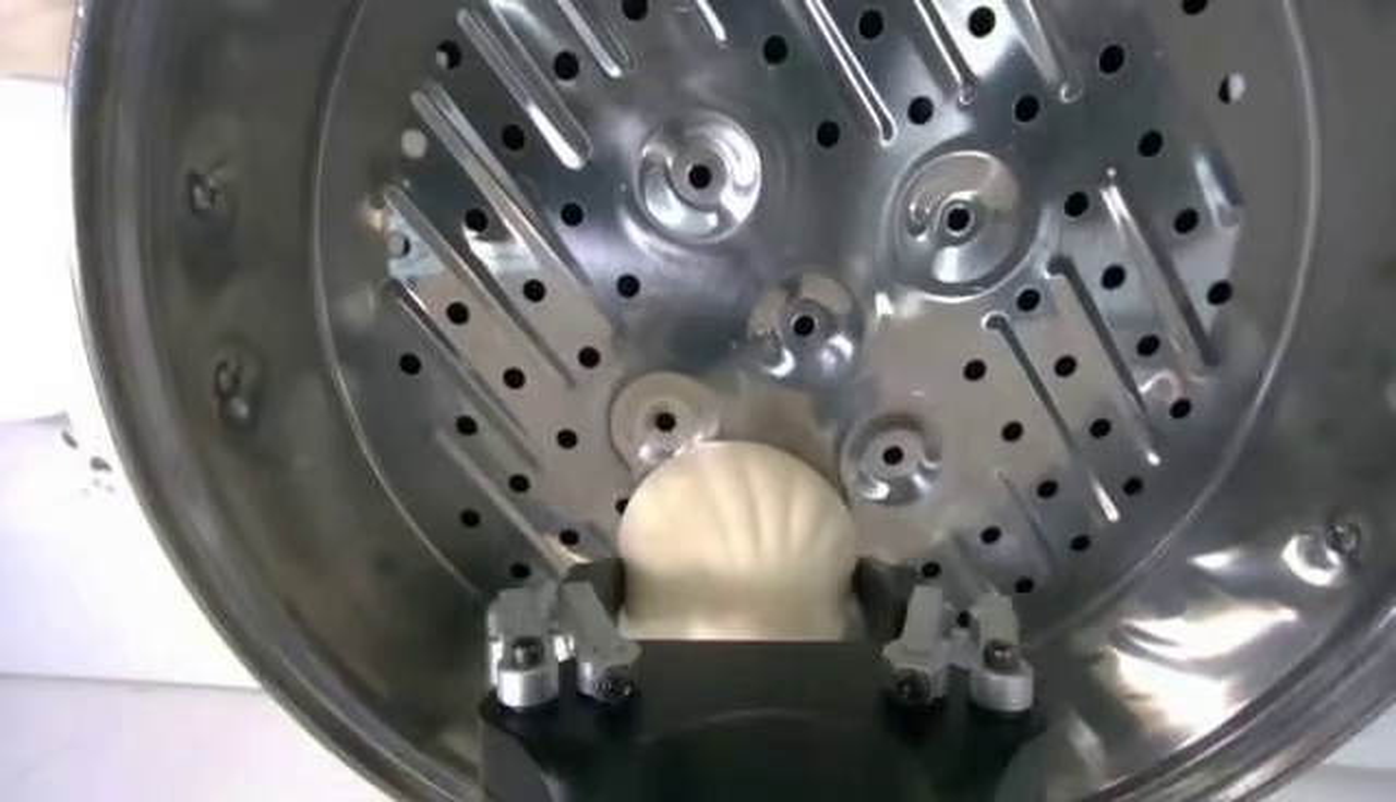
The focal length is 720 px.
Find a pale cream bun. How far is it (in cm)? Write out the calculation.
Location: (733, 541)
Opposite edges: (618, 540), (856, 540)
Size in pixels = 856 − 618 = 238 px
Actual size ≈ 7.6 cm
Distance from the camera = focal length × actual size ÷ size in pixels = 720 × 7.6 ÷ 238 = 23.0 cm
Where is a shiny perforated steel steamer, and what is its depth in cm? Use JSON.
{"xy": [1048, 349], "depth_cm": 20.9}
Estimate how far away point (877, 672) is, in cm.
15.5
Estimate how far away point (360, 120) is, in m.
0.185
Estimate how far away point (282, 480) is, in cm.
18.4
